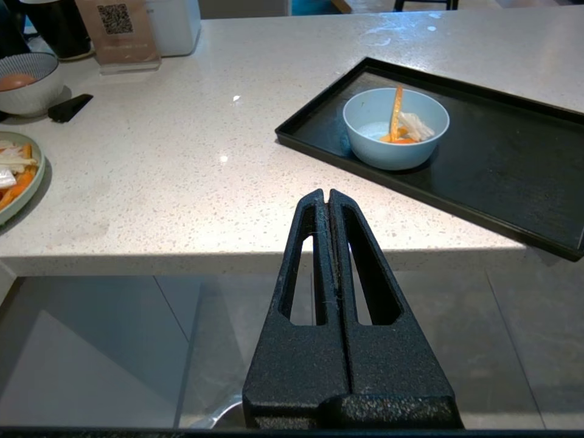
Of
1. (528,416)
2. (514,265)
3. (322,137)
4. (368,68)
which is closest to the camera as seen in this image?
(514,265)

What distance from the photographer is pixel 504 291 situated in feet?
4.17

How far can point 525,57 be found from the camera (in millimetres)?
661

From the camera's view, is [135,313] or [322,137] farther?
[135,313]

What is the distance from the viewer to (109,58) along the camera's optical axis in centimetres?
66.0

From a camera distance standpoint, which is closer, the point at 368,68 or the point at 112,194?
the point at 112,194

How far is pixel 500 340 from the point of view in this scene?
116.3 cm

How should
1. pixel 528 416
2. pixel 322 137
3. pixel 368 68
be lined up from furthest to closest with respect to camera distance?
pixel 528 416
pixel 368 68
pixel 322 137

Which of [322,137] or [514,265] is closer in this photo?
[514,265]

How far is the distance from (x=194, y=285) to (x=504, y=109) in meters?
0.87

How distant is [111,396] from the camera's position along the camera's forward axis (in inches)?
25.70

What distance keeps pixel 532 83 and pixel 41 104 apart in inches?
28.51

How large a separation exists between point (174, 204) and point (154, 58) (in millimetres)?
349

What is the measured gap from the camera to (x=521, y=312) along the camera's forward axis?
122.2 cm

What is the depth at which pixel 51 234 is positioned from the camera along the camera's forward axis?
0.43m

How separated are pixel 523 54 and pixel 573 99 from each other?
0.470 ft

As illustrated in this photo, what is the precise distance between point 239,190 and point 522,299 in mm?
1153

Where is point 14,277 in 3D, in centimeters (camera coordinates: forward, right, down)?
(43.1, -30.5, 6.4)

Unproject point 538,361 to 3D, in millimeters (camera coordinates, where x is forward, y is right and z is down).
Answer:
(1118, 696, 406)

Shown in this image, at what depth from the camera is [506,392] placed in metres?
1.07

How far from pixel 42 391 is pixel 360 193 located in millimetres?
460

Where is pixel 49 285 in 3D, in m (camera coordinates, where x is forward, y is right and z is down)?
(0.511, -0.316, 0.087)

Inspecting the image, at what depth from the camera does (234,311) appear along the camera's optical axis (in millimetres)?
1253
